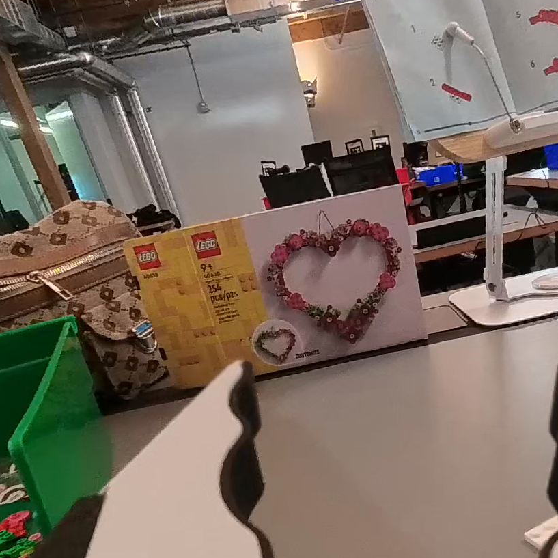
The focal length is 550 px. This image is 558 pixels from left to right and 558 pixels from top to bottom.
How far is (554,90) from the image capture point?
49.9 cm

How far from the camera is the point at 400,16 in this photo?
1.552 feet

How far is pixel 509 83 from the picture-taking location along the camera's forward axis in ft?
1.641

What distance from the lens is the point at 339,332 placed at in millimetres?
519

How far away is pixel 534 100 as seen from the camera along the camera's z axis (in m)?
0.497

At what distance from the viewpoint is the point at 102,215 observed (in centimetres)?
64.0

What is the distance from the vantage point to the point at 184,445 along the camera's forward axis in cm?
10.2
